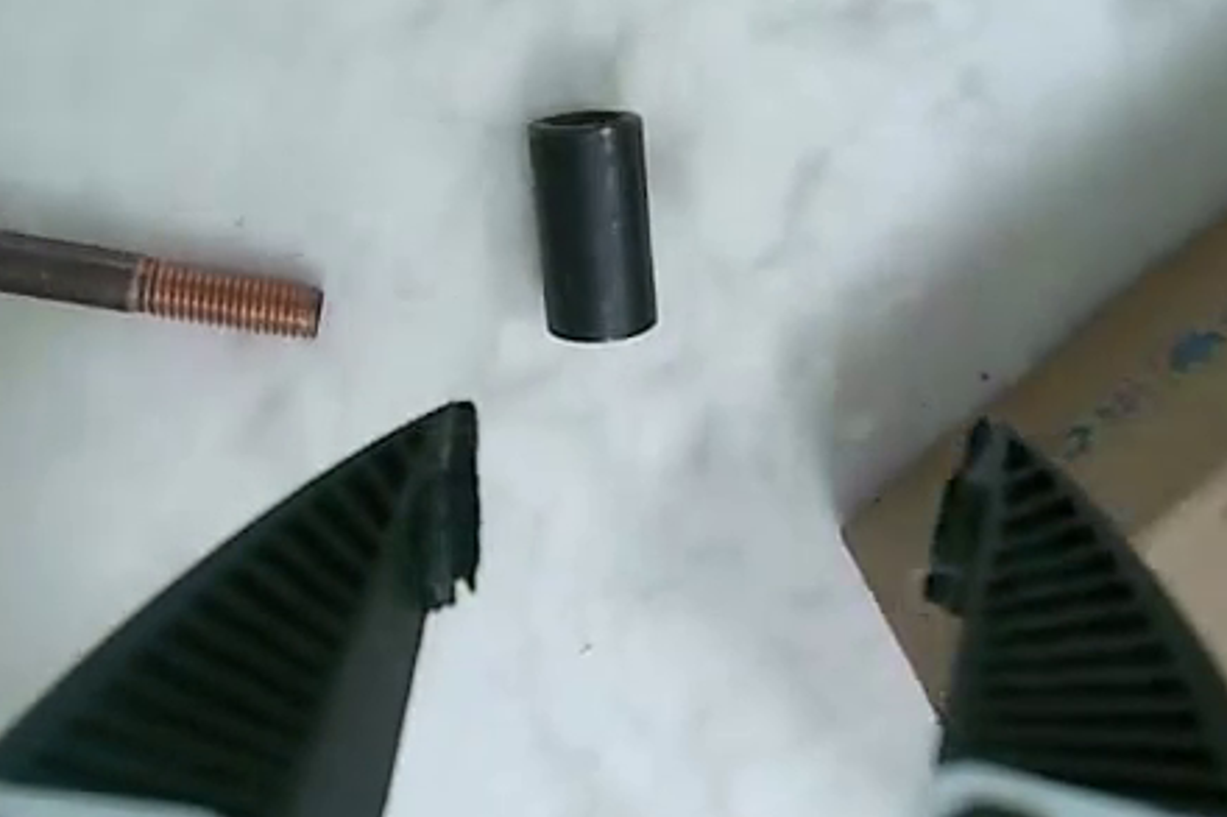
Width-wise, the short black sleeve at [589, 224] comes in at 17 millimeters.
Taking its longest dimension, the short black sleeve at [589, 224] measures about 35 millimeters.
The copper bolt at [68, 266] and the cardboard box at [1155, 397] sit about 164 millimeters from each other.
